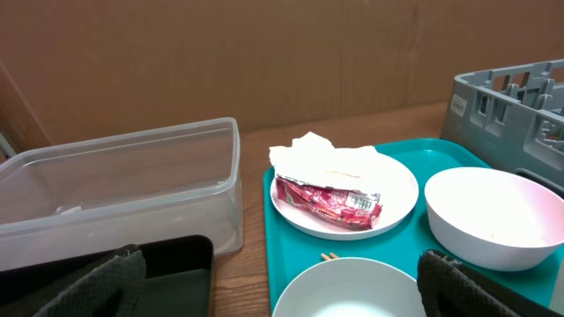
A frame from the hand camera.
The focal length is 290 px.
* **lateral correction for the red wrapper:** right
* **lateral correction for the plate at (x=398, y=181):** right
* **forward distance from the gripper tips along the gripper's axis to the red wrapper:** 20.3 cm
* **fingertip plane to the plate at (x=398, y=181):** 25.8 cm
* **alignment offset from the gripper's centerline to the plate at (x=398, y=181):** 15.4 cm to the right; 12.2 cm down
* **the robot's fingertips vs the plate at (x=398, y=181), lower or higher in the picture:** lower
